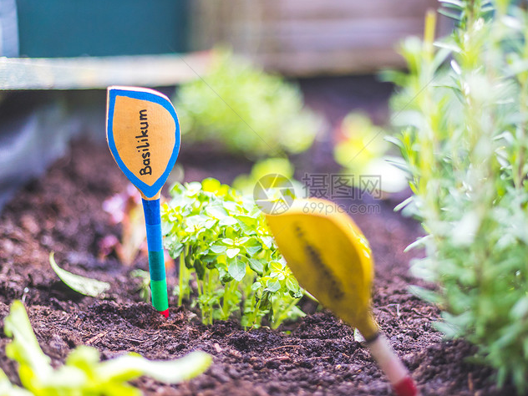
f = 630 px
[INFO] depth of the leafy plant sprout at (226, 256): 53.7 centimetres
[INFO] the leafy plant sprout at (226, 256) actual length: 15.4 centimetres
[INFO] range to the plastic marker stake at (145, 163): 54.7 centimetres
